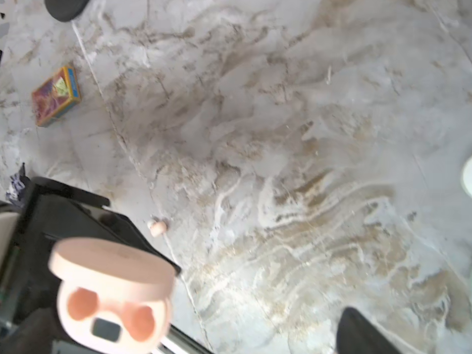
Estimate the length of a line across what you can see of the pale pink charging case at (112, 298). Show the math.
Physical span ≈ 5.9 cm
Endpoints: (60, 285), (171, 314)
Apparent span = √((171 - 60)² + (314 - 285)²) = 115 px
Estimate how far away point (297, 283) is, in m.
0.342
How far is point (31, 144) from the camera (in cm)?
58.9
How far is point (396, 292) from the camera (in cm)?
30.0
